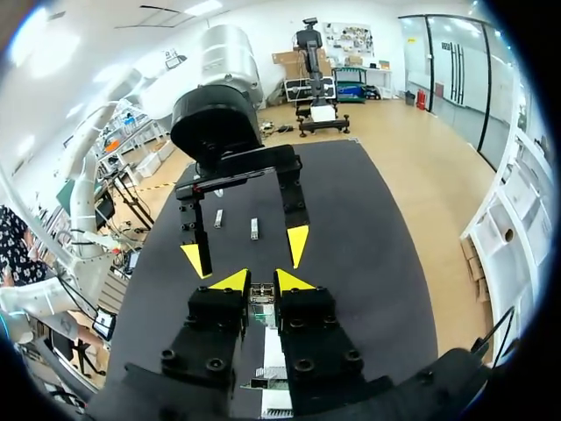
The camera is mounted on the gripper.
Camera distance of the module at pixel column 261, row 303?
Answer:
approx. 10.4 centimetres
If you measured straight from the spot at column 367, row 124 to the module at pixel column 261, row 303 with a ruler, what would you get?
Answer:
approx. 271.3 centimetres
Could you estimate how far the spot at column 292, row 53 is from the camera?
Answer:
approx. 226.8 centimetres
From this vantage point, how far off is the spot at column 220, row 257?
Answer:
approx. 37.4 centimetres
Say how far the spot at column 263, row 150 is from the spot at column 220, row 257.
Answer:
approx. 28.0 centimetres
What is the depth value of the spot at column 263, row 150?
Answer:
approx. 16.9 centimetres
